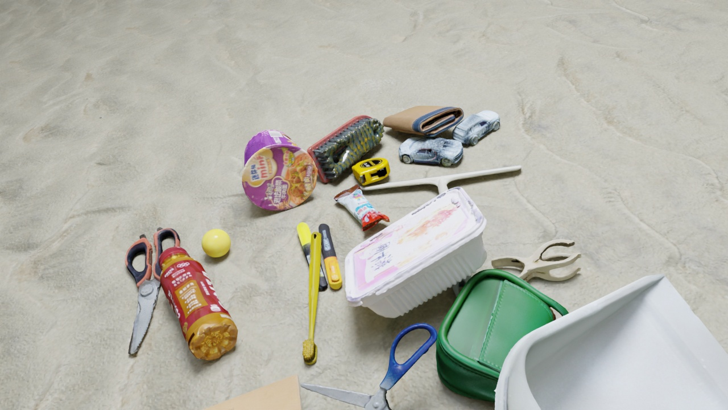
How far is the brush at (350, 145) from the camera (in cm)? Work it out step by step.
Edge pixels: (317, 167), (381, 123)
Actual size parallel to the image plane ~ 12.8 cm
Apparent size = sqrt((381 - 317)**2 + (167 - 123)**2) = 78 px
Focal length ~ 520 px
Distance = focal length * actual size / apparent size = 520 * 12.8 / 78 = 85.3 cm
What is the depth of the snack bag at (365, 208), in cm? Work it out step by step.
Edge pixels: (334, 197), (389, 221)
Actual size parallel to the image plane ~ 8.7 cm
Apparent size = sqrt((389 - 334)**2 + (221 - 197)**2) = 60 px
Distance = focal length * actual size / apparent size = 520 * 8.7 / 60 = 75.4 cm
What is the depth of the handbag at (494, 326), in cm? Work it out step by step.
Edge pixels: (528, 283), (444, 384)
Actual size parallel to the image plane ~ 13.8 cm
Apparent size = sqrt((528 - 444)**2 + (384 - 283)**2) = 131 px
Distance = focal length * actual size / apparent size = 520 * 13.8 / 131 = 54.8 cm
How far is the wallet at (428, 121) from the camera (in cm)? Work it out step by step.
Edge pixels: (383, 120), (461, 120)
Actual size parallel to the image plane ~ 13.1 cm
Apparent size = 461 - 383 = 78 px
Distance = focal length * actual size / apparent size = 520 * 13.1 / 78 = 87.3 cm
